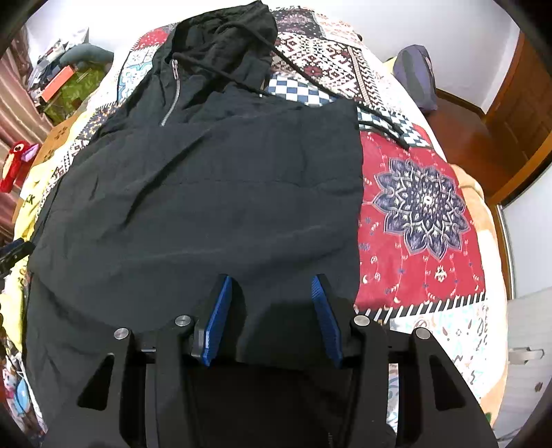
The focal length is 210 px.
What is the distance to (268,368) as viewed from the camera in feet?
0.376

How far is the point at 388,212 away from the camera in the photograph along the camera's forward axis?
18.1 centimetres

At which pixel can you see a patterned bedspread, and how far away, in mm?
(424, 206), 171 mm

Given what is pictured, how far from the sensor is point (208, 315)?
77 mm

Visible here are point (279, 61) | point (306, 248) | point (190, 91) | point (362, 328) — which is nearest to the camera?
point (362, 328)

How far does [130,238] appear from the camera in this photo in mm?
140

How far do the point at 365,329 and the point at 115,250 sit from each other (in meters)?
0.172

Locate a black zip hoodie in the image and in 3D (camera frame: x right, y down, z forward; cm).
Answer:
(206, 192), at (-4.7, -2.6, 15.4)

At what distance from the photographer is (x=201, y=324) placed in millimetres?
72

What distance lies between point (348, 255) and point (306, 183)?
6.9cm

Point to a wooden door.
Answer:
(518, 114)

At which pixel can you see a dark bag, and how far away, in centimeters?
(414, 75), 76.5 centimeters

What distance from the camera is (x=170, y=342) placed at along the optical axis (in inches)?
2.42

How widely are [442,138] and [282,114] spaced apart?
1.256 meters

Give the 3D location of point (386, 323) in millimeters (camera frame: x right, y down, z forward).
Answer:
(94, 77, 140)

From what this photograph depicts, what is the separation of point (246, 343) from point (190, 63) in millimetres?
295

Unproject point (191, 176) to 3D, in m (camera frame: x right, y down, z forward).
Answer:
(-0.062, -0.040, 0.157)

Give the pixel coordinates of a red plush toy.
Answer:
(15, 161)

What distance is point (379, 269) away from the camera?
6.36 inches

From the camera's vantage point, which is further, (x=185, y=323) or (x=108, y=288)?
(x=108, y=288)

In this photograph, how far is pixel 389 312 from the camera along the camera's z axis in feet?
0.471
